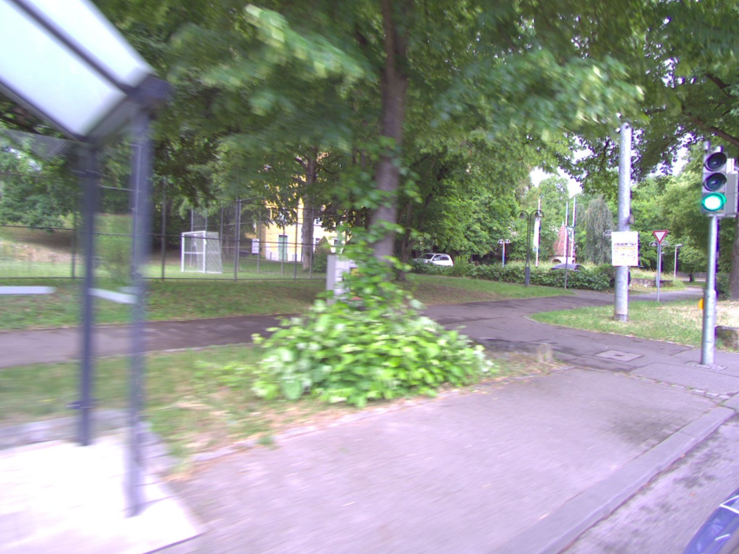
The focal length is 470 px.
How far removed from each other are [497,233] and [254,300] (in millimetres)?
46922

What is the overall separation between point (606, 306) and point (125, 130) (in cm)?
1553

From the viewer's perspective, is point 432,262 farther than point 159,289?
Yes

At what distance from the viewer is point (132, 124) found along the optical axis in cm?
296

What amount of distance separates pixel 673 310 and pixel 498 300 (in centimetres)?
515

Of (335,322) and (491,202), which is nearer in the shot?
(335,322)

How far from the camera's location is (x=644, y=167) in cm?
2142

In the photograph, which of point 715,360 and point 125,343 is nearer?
point 125,343

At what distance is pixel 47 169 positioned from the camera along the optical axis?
12.1m

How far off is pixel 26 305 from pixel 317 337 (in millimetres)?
7089

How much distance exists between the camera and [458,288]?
1877cm

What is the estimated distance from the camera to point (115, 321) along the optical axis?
29.2 ft

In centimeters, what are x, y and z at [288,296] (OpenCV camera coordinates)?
(-230, 53, 1332)

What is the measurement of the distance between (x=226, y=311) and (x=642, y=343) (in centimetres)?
862

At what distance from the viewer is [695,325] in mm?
11735

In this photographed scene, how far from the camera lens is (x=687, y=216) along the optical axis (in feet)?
82.1

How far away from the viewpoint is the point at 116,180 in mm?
11954

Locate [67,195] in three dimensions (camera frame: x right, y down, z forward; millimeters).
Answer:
(-7033, -1835, 10753)

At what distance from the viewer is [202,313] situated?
10416mm

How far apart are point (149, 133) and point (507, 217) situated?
185 ft

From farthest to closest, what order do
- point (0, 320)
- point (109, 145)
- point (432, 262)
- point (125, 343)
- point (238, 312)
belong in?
point (432, 262), point (238, 312), point (0, 320), point (125, 343), point (109, 145)

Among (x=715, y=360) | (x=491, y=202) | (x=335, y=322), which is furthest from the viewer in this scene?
(x=491, y=202)

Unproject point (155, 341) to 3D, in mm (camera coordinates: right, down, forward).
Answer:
(-3361, 981, 7326)
